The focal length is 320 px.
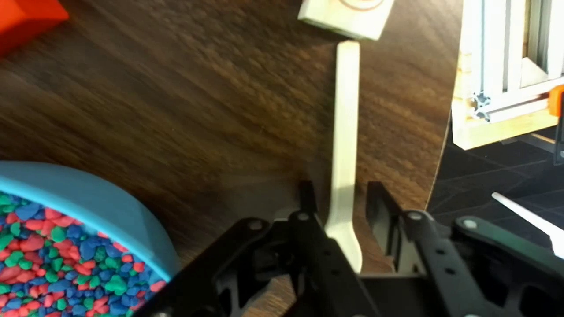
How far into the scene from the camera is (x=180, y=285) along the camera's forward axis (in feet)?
0.292

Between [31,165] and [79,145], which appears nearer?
[31,165]

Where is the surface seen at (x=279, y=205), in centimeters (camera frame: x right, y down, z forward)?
(-0.3, 2.5, 17.9)

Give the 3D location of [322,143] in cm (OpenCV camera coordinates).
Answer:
(2.0, -0.9, 16.7)

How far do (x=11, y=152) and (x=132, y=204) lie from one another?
6.4 cm

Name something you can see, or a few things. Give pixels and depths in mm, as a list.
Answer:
- red block (28, 22): 112 mm
- wooden cube (348, 15): 116 mm

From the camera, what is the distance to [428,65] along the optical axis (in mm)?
156

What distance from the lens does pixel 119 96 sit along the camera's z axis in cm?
14.7

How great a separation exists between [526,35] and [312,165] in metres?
0.371

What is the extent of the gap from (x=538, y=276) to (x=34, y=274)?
8.38 inches

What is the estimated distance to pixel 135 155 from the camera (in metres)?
0.159

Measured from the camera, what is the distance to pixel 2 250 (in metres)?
0.156

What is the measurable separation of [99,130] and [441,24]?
6.55 inches

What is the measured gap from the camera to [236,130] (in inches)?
6.28

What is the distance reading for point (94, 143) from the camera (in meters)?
0.154

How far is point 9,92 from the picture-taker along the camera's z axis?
14.1 centimetres

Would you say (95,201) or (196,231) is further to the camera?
(196,231)

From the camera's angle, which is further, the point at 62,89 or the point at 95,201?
the point at 62,89
